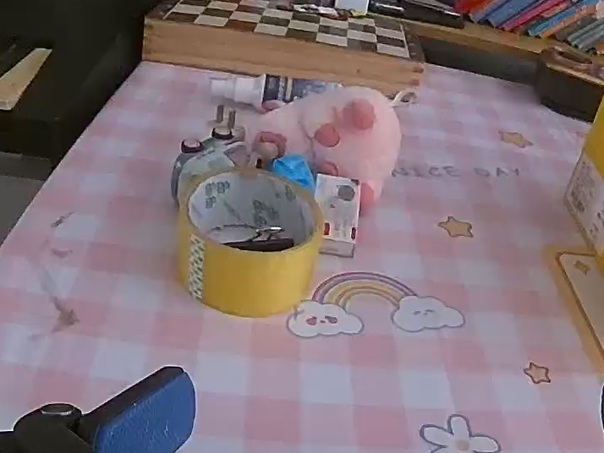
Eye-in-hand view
Depth comparison of the pink plush pig at pixel (345,131) and the chessboard: the farther is the chessboard.
The breadth of the tape roll is about 7.7 cm.
From the lens, the tape roll is about 38.6 cm away.
